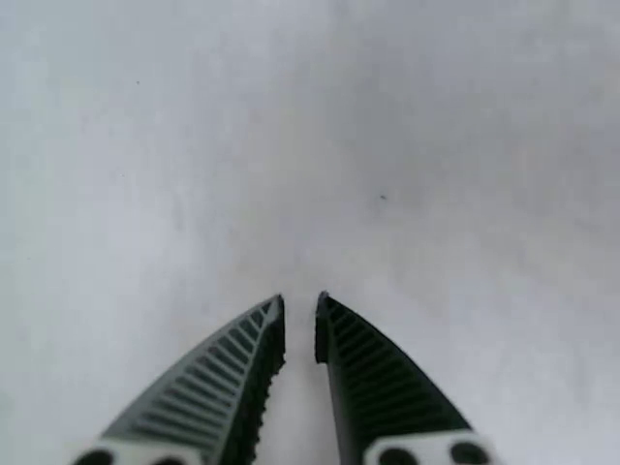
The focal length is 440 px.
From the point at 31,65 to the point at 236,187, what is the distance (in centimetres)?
14.6

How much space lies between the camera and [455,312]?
123 millimetres

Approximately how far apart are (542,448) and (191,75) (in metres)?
0.17

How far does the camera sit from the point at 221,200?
0.16 m

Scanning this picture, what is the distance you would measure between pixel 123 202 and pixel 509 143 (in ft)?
0.49

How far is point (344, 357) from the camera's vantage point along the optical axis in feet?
0.34

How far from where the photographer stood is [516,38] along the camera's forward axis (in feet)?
0.40

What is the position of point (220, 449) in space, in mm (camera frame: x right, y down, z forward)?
(-16, 38, 77)

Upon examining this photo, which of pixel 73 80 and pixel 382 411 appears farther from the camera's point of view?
pixel 73 80

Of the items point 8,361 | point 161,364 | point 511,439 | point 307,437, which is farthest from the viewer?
point 8,361

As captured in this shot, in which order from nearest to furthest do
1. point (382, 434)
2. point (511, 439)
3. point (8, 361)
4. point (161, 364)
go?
point (382, 434) < point (511, 439) < point (161, 364) < point (8, 361)

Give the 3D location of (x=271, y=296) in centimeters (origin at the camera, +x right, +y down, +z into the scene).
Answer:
(-1.3, 2.1, 14.7)

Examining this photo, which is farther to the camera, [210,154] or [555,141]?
[210,154]

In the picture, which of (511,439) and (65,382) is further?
(65,382)

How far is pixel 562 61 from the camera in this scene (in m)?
0.12

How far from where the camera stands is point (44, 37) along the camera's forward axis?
217 millimetres

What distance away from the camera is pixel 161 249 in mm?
173

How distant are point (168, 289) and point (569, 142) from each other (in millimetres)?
142

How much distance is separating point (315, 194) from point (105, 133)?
10.8 cm

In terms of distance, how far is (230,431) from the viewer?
0.269ft

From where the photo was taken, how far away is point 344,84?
14.3cm

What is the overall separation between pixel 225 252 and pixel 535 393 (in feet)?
0.35

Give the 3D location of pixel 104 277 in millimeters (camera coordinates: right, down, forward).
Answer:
(-88, 18, 187)
